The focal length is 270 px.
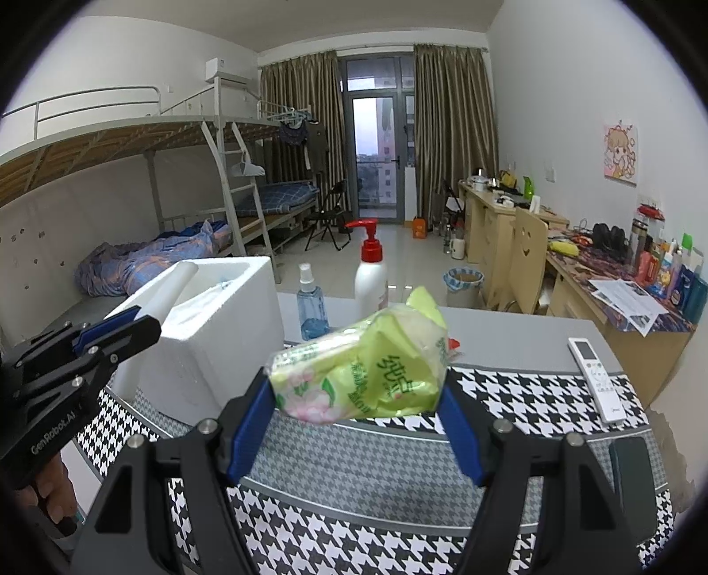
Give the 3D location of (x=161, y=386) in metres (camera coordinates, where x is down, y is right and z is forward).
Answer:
(0.098, -0.223, 0.243)

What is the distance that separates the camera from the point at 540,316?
1.493 ft

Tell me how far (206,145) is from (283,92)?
4.982ft

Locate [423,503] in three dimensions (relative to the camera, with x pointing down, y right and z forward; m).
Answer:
(0.197, 0.068, 0.204)

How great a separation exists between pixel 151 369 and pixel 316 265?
2.476 metres

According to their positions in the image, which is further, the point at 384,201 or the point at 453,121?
the point at 384,201

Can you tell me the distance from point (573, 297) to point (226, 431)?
0.907 metres

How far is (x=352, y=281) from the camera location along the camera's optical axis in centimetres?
230.6

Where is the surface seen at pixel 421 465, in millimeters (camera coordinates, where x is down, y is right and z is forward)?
(175, 71, 244)

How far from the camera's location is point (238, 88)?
2654mm

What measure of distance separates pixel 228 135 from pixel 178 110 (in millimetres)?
910

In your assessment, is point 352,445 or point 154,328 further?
point 352,445

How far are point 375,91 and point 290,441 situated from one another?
414.1cm

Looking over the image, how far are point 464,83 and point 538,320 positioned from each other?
369.7 cm

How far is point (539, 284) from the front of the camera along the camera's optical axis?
85.1cm

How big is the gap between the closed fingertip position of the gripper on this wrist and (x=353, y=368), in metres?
0.030

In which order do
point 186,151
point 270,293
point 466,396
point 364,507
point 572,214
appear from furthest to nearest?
point 186,151 > point 572,214 > point 270,293 > point 364,507 > point 466,396

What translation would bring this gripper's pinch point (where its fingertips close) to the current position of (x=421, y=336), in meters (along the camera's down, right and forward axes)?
(-0.023, 0.024, -0.031)

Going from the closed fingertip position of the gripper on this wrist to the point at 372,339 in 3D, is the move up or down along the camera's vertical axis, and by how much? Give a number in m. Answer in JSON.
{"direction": "up", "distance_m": 0.022}

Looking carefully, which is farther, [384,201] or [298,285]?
[384,201]

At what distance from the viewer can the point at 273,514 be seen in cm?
19.7

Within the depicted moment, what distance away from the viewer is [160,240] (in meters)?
1.606

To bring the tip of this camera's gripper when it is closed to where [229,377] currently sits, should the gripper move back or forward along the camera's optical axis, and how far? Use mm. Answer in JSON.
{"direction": "forward", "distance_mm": 122}

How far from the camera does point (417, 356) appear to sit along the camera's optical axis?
97mm

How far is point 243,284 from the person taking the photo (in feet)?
0.904

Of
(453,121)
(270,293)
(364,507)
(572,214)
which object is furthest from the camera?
(453,121)

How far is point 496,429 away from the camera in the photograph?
0.227 ft
